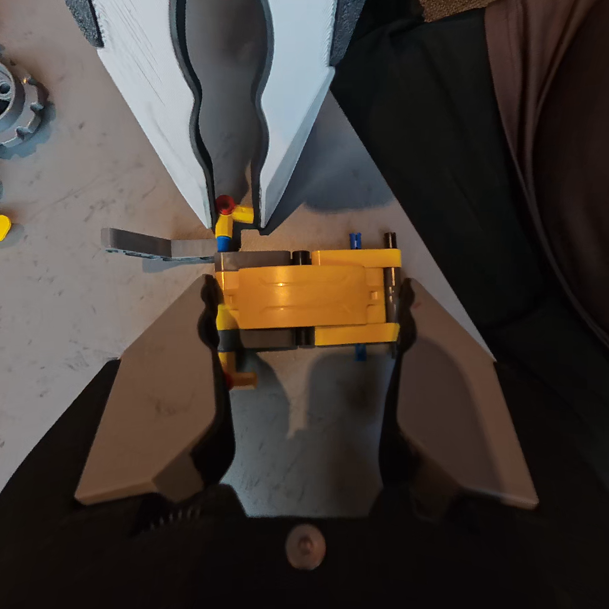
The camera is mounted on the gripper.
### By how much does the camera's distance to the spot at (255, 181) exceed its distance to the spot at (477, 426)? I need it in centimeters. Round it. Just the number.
6

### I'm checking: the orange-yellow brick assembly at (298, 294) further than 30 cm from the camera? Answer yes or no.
No.

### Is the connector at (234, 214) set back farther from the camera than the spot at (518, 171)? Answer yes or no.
No.

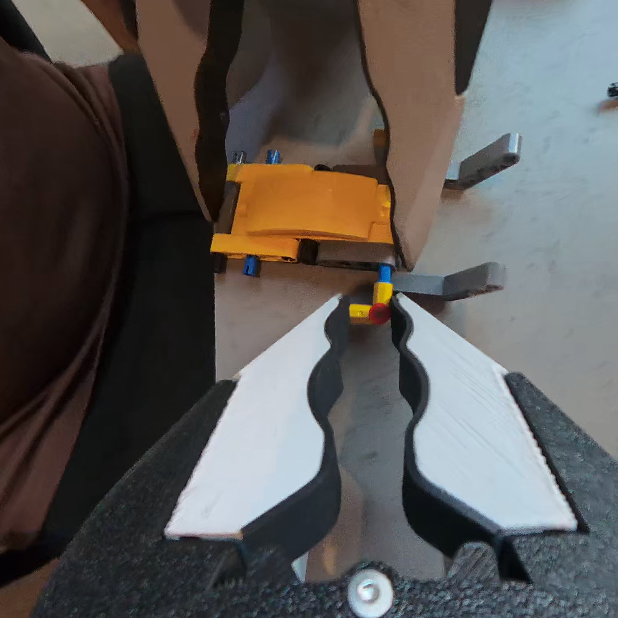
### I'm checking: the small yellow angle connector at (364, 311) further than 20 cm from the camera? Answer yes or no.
No.

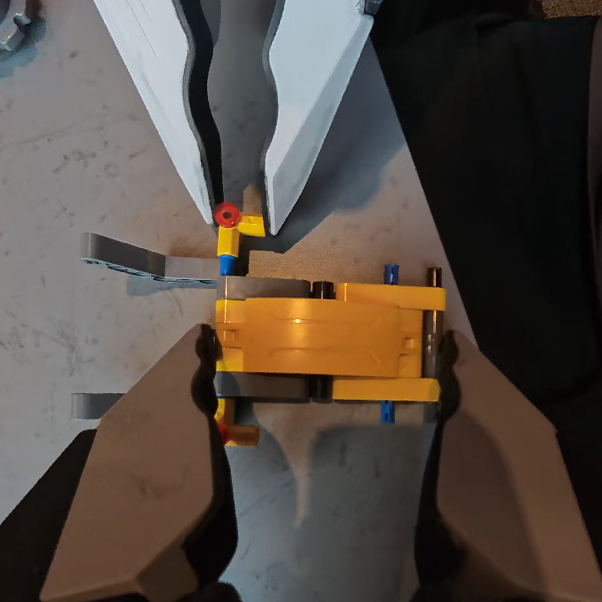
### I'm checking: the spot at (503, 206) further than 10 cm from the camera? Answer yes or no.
Yes.

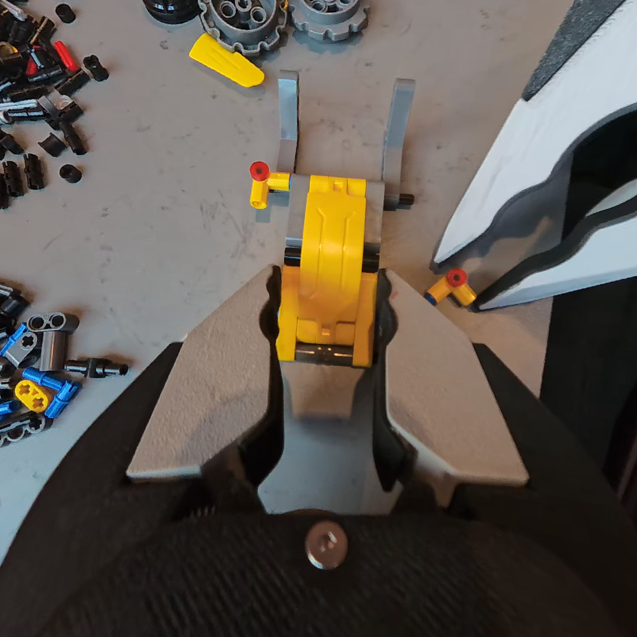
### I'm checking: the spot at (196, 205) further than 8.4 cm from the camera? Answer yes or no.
Yes.

